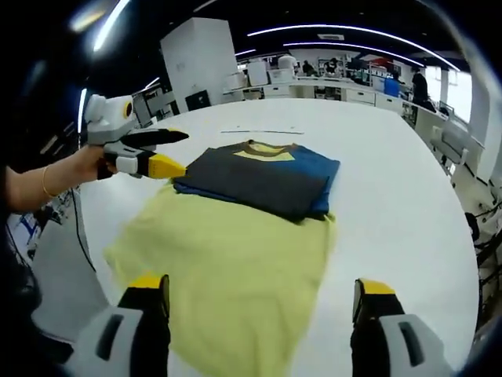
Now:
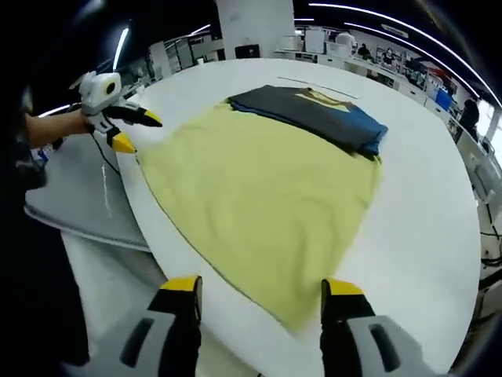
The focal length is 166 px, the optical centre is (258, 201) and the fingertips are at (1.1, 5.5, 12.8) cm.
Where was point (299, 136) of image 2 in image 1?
[241, 215]
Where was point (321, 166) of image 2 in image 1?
[265, 253]
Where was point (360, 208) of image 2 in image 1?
[311, 290]
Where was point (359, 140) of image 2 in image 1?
[305, 201]
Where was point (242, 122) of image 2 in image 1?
[185, 210]
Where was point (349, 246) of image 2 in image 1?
[303, 335]
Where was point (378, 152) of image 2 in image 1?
[328, 209]
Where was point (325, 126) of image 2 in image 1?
[267, 194]
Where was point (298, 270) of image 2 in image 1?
[256, 369]
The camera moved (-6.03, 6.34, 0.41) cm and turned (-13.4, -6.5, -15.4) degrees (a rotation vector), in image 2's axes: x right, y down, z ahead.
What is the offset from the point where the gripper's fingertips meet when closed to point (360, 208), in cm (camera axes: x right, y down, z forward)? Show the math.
In image 1: (311, 290)
Lens distortion: too large to triangulate
Depth ≈ 15.7 cm
Right of the camera ≈ 11.1 cm
Down from the camera ≈ 0.8 cm
Offset = (right, down, depth) − fingertips = (11.1, 0.8, 15.7) − (1.1, 5.5, 12.8) = (10.0, -4.7, 2.9) cm
Between the fingers? no
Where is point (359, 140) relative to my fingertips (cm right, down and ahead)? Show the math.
In image 1: (305, 201)
Lens distortion: too large to triangulate
Depth ≈ 21.1 cm
Right of the camera ≈ 15.7 cm
Down from the camera ≈ -9.4 cm
Offset = (right, down, depth) − fingertips = (15.7, -9.4, 21.1) − (1.1, 5.5, 12.8) = (14.6, -14.9, 8.3) cm
Between the fingers? no
